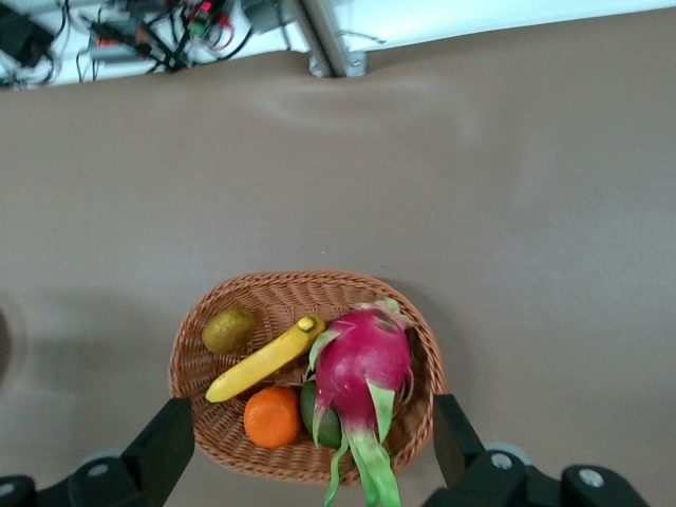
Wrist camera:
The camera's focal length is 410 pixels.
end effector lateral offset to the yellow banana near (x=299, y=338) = left 3.6 cm
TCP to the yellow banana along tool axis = 33.0 cm
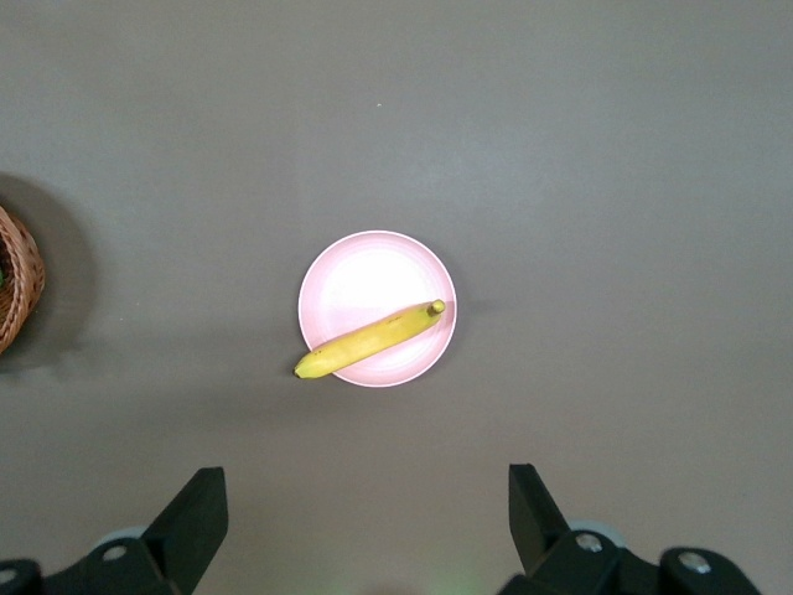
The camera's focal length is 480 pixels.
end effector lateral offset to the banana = right 0.3 cm
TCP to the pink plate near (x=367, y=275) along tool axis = 44.6 cm
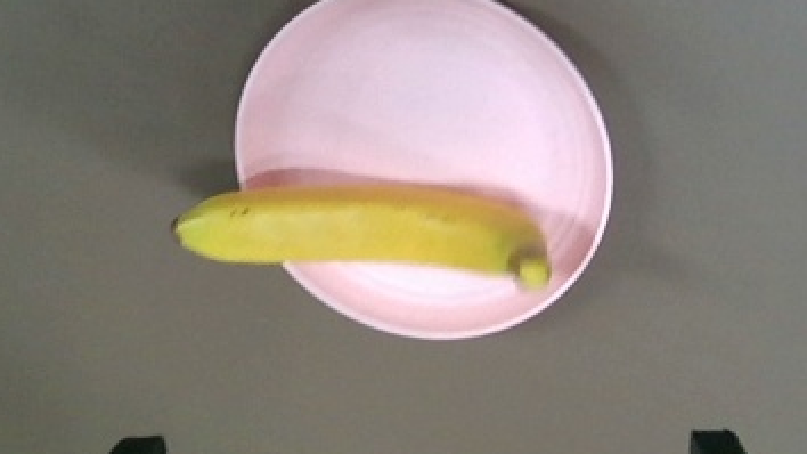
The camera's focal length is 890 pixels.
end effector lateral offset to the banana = left 3.3 cm
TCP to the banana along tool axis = 27.4 cm
